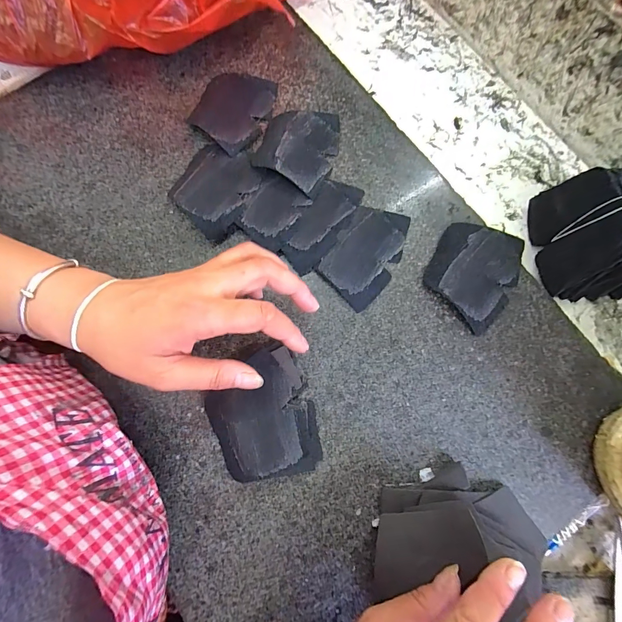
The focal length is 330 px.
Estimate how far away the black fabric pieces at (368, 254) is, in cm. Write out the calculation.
Endpoints: (408, 217), (345, 301)
Physical size: about 9.7 cm
Size in pixels = sqrt((408 - 345)^2 + (301 - 217)^2) = 105 px
Depth = focal length * physical size / size in pixels = 330 * 9.7 / 105 = 30.5 cm
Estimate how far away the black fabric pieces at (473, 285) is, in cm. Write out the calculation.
Endpoints: (520, 238), (472, 334)
Physical size: about 9.6 cm
Size in pixels = sqrt((520 - 472)^2 + (334 - 238)^2) = 107 px
Depth = focal length * physical size / size in pixels = 330 * 9.6 / 107 = 29.6 cm
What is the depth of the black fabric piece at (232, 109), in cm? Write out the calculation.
Endpoints: (271, 81), (229, 155)
Physical size: about 8.7 cm
Size in pixels = sqrt((271 - 229)^2 + (155 - 81)^2) = 85 px
Depth = focal length * physical size / size in pixels = 330 * 8.7 / 85 = 33.8 cm
